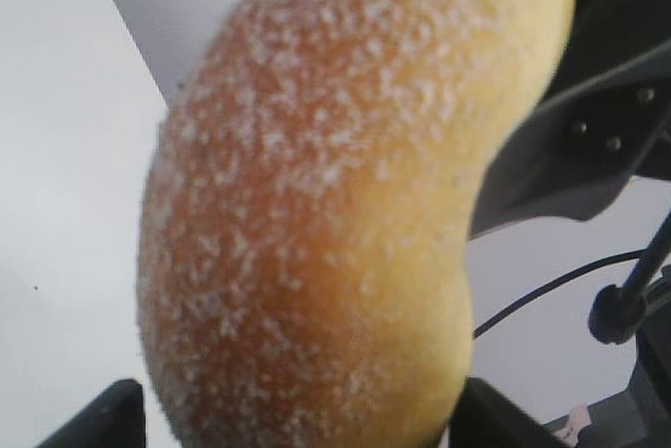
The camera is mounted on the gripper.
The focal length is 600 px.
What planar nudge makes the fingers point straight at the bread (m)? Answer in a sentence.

Go 0.004 m right and 0.061 m up.

